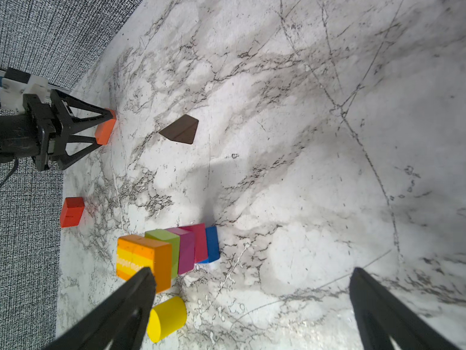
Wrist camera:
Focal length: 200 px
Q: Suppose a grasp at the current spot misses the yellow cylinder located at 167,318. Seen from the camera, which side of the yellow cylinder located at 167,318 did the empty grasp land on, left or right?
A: right
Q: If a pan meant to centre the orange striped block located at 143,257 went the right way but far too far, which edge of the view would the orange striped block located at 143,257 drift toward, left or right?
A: right
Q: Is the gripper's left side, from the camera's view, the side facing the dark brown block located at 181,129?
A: yes
